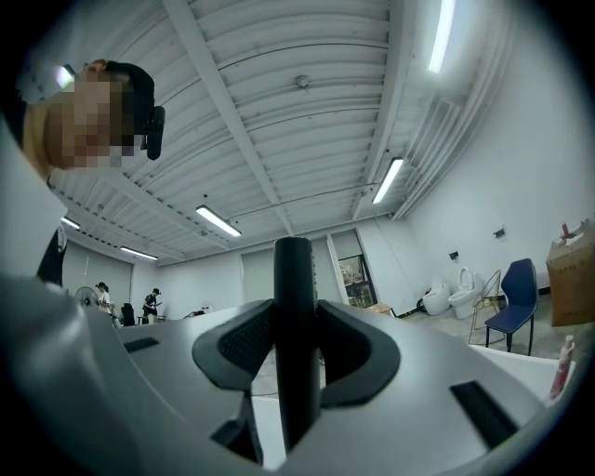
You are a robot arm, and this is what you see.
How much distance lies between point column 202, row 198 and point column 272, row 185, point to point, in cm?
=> Straight line: 122 cm.
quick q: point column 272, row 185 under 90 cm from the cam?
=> no
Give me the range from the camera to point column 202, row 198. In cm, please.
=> Roughly 204 cm.
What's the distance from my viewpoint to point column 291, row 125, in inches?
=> It's 53 in away.
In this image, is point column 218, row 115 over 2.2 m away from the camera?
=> no
